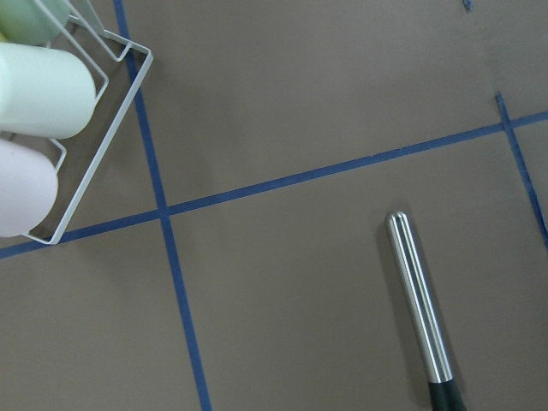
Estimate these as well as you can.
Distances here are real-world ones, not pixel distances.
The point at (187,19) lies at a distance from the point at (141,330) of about 346 mm.
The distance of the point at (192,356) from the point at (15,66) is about 295 mm.
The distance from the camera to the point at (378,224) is 436 mm.
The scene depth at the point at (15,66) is 273 mm.
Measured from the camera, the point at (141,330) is 402 mm away.
